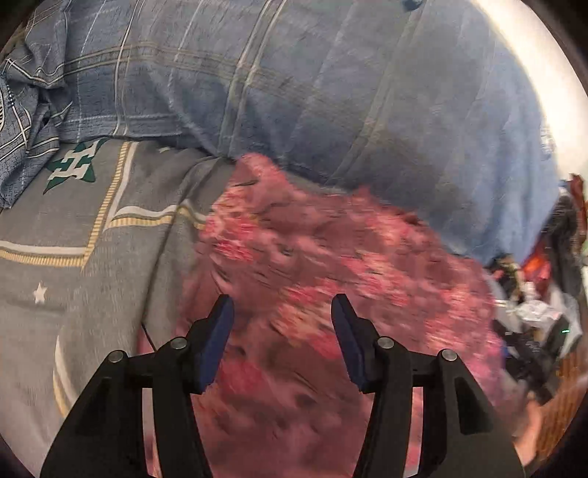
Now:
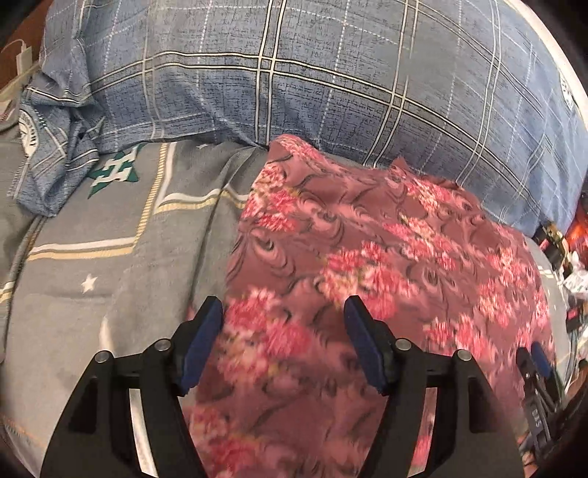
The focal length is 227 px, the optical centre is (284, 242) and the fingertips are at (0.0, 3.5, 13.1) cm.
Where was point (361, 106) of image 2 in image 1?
[332, 131]
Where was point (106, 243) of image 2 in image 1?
[57, 249]
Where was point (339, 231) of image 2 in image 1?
[297, 266]
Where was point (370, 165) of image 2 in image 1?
[330, 188]
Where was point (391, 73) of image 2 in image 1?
[369, 101]
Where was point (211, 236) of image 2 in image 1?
[165, 260]
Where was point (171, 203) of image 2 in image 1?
[127, 217]
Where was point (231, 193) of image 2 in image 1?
[189, 210]
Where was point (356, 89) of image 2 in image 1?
[331, 112]
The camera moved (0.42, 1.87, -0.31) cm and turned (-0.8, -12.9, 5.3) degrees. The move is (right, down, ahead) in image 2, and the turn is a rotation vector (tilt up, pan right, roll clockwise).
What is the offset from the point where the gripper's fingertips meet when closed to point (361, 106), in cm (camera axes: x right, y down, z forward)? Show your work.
Same point in image 1: (332, 131)
Lens distortion: too large to triangulate
Depth by eye ≈ 21.6 cm
Right of the camera ≈ 8.9 cm
Down from the camera ≈ -15.6 cm
Offset = (right, down, depth) - fingertips = (8.9, -15.6, 21.6) - (0.0, 3.5, 13.1) = (8.9, -19.1, 8.5) cm
Between the fingers? no
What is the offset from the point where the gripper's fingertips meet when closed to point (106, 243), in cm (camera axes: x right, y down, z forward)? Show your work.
Same point in image 1: (57, 249)
Lens distortion: too large to triangulate
Depth by eye ≈ 14.7 cm
Right of the camera ≈ -15.0 cm
Down from the camera ≈ 0.1 cm
Offset = (right, down, depth) - fingertips = (-15.0, 0.1, 14.7) - (0.0, 3.5, 13.1) = (-15.0, -3.4, 1.6) cm
Between the fingers? no
